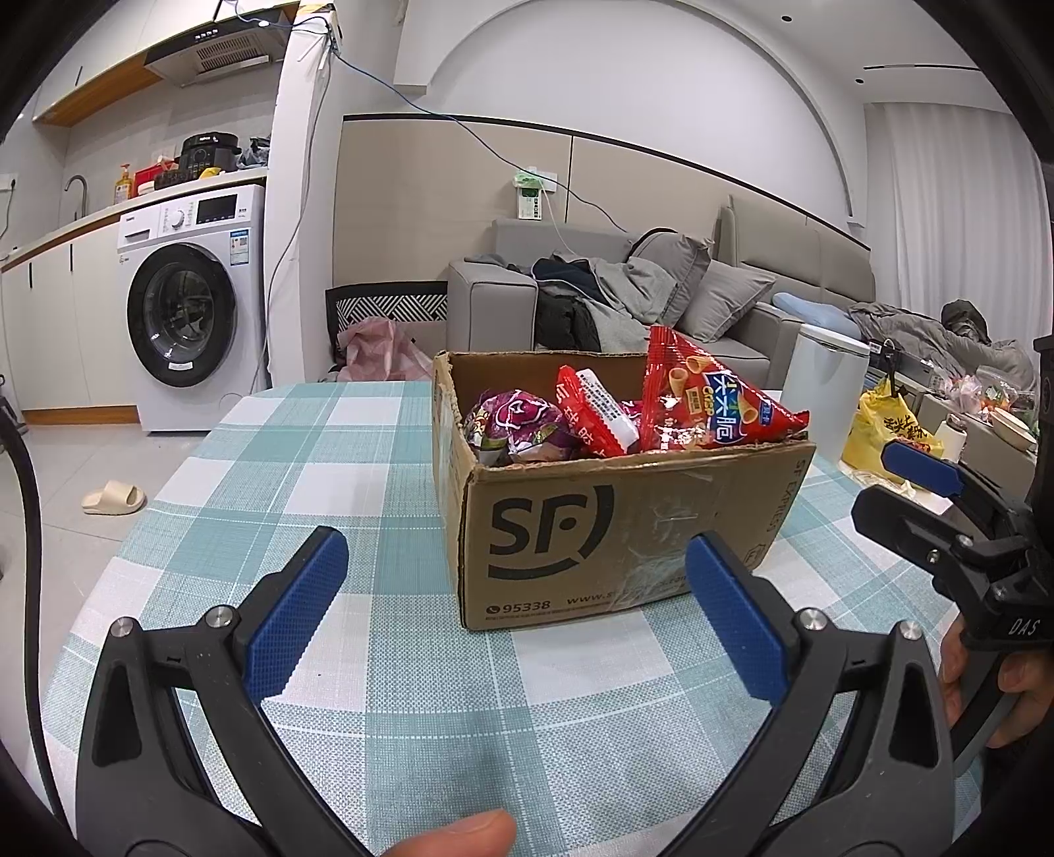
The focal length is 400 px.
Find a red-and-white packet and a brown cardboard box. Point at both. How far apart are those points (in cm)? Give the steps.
Red-and-white packet: at (591, 409), depth ~ 21.2 cm
Brown cardboard box: at (561, 540), depth ~ 17.2 cm
Offset across the image ~ 6.1 cm
Depth offset = 21.2 - 17.2 = 4.0 cm
Straight-line distance = sqrt(offset across the image**2 + depth offset**2) = sqrt(6.1**2 + 4.0**2) = 7.3 cm
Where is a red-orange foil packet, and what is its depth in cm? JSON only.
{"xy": [697, 403], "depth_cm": 20.3}
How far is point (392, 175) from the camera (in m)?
1.520
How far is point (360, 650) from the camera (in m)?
0.174
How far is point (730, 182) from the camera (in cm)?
186.9
